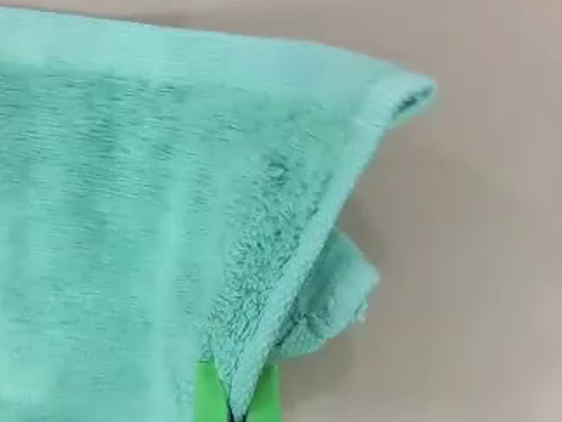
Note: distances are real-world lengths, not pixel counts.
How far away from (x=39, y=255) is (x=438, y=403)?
17.5cm

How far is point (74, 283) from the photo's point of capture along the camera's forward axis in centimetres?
20.8

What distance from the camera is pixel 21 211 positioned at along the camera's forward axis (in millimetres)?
201

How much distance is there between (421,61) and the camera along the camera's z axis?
0.223 meters

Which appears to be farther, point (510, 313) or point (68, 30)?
point (510, 313)

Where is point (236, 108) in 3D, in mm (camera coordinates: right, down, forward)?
(-13, -30, 186)

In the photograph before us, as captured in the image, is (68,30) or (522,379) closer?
(68,30)

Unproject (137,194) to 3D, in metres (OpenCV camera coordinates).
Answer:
(-0.046, -0.005, 0.199)

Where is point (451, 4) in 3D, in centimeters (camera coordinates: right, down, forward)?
(6.3, -7.5, 21.8)

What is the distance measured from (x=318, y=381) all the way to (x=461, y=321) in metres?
0.064

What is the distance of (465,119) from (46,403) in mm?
190

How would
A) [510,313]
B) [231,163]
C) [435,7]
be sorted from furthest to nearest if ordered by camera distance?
[510,313] → [435,7] → [231,163]

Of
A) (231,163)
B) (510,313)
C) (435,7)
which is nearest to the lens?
(231,163)

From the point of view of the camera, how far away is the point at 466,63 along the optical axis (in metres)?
0.224

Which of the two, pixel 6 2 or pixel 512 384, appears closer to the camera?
pixel 6 2

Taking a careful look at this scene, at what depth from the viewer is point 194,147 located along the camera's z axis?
19.1 centimetres

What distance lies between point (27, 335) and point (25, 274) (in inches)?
0.95

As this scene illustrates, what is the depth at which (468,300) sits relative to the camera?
9.79 inches

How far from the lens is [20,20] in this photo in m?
0.198

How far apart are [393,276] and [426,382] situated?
0.052 m

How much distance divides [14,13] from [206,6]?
0.221ft

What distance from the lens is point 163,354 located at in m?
0.210

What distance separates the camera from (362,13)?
21.6cm
